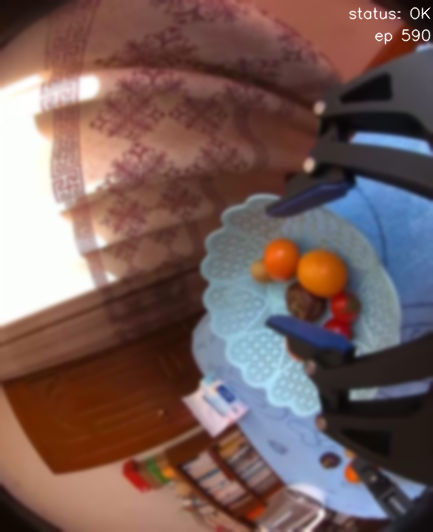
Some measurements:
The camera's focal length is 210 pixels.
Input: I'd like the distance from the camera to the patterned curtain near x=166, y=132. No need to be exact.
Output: About 31 centimeters
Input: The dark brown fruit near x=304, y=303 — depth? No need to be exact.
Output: About 17 centimeters
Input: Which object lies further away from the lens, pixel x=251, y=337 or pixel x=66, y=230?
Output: Pixel x=66, y=230
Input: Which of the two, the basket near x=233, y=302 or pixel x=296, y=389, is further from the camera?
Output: The basket near x=233, y=302
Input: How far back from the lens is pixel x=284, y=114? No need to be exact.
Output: About 32 centimeters
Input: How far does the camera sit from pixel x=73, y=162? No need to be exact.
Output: About 22 centimeters
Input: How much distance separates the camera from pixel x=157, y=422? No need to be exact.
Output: About 105 centimeters
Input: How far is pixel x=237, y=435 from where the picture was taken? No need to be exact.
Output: About 101 centimeters
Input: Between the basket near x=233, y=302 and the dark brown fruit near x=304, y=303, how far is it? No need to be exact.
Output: About 10 centimeters
